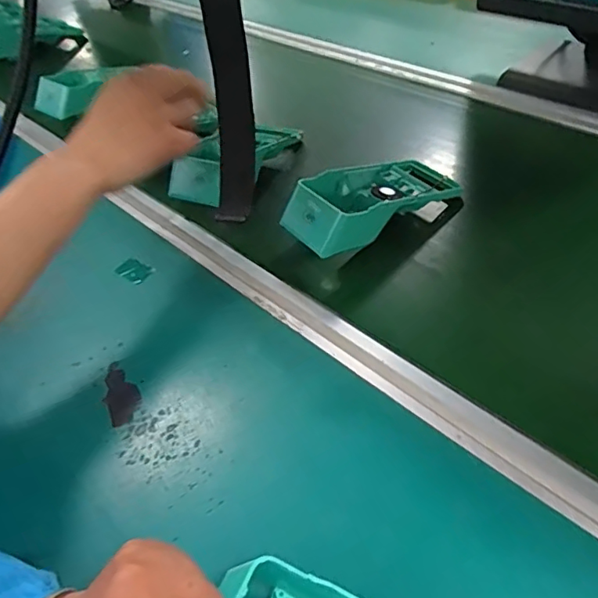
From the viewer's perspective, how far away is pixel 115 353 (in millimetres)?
472

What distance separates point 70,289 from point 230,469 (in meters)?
0.223

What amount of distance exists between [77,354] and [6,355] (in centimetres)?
5.5

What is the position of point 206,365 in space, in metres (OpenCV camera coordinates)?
(-0.077, 0.055, 0.447)

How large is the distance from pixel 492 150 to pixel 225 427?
525 millimetres

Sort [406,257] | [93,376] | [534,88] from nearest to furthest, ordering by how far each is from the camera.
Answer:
[93,376] < [406,257] < [534,88]

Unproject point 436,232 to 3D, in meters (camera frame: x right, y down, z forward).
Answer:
(0.140, -0.068, 0.549)

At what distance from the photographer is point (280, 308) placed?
1.587ft

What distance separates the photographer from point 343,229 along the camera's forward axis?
0.496m

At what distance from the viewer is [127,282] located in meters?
0.517

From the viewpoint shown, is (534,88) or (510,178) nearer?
(510,178)

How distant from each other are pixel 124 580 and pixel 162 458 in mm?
142

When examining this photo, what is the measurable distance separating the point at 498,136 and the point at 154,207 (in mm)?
455

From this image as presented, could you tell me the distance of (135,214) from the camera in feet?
1.906

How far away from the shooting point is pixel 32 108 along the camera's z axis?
0.761 meters

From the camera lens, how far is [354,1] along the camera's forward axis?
1216 millimetres

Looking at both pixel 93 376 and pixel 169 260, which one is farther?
pixel 169 260

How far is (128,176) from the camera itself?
0.475 m

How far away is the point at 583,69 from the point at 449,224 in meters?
0.392

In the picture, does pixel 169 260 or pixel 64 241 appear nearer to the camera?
pixel 64 241

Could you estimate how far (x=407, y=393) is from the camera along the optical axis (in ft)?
1.349

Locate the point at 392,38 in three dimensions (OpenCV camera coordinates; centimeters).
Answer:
(21.2, -59.1, 122.1)

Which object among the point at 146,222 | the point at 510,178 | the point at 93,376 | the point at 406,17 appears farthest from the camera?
the point at 406,17
